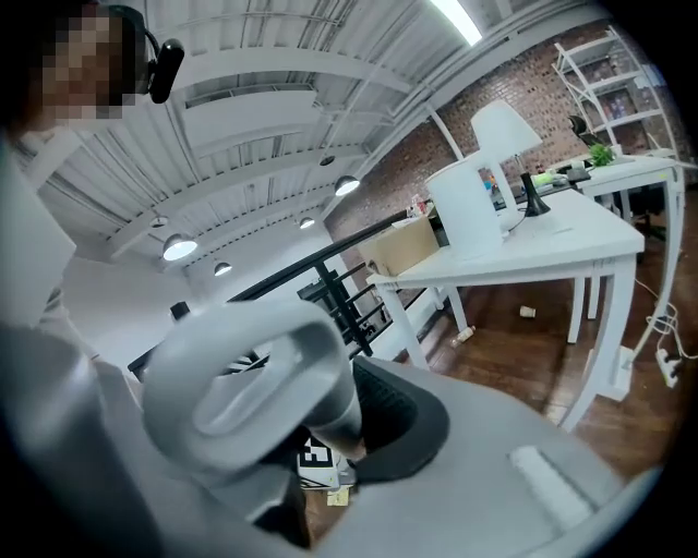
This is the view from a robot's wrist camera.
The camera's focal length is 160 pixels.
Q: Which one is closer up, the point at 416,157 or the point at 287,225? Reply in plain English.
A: The point at 416,157 sits closer.
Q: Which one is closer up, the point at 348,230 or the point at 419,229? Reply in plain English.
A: The point at 419,229 sits closer.
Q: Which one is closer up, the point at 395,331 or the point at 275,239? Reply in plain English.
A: The point at 395,331 sits closer.
